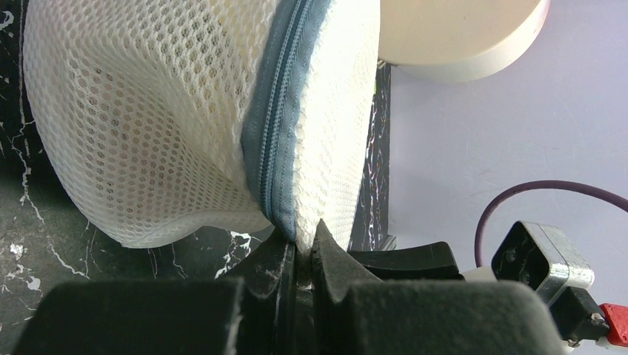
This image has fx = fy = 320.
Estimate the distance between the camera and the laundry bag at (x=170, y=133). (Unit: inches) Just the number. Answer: 4.9
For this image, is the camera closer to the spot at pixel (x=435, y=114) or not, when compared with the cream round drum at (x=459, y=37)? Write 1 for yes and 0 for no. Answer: 0
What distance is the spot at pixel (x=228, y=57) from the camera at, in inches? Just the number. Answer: 3.7
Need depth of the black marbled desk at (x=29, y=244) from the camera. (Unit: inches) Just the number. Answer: 6.8
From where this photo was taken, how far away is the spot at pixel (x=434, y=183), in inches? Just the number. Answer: 29.2
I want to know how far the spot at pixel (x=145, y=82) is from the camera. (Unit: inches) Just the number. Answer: 4.4
